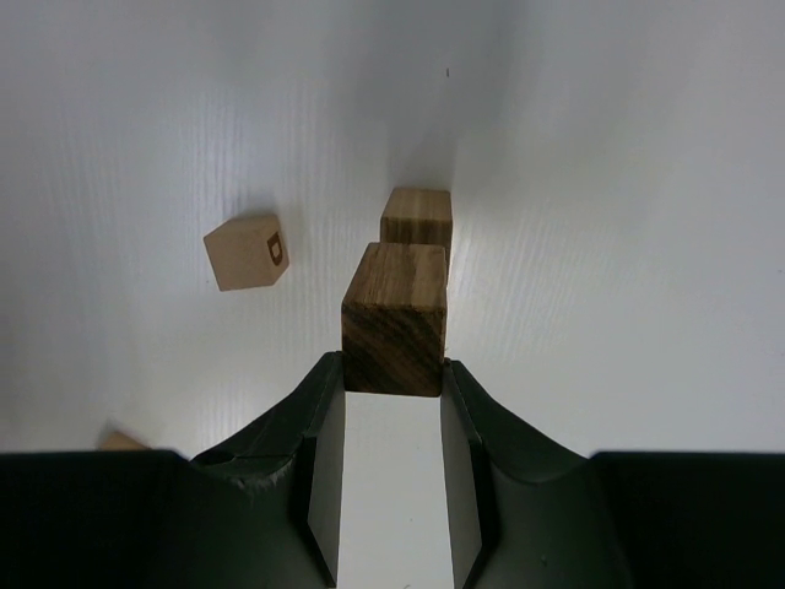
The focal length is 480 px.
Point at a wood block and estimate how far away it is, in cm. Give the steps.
Position in the image: (394, 309)
Edges: (341, 317), (445, 321)
Size in pixels = √((445 - 341)² + (321 - 317)²) = 104 px
Actual size ≈ 2.9 cm
Depth = focal length × actual size / size in pixels = 480 × 2.9 / 104 = 13.4 cm
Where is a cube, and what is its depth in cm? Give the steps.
Position in the image: (418, 215)
Edges: (380, 224), (451, 230)
Size in pixels = √((451 - 380)² + (230 - 224)²) = 71 px
Actual size ≈ 2.9 cm
Depth = focal length × actual size / size in pixels = 480 × 2.9 / 71 = 19.6 cm
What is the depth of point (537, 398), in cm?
29.7
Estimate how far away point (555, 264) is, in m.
0.260
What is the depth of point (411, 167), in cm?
24.3
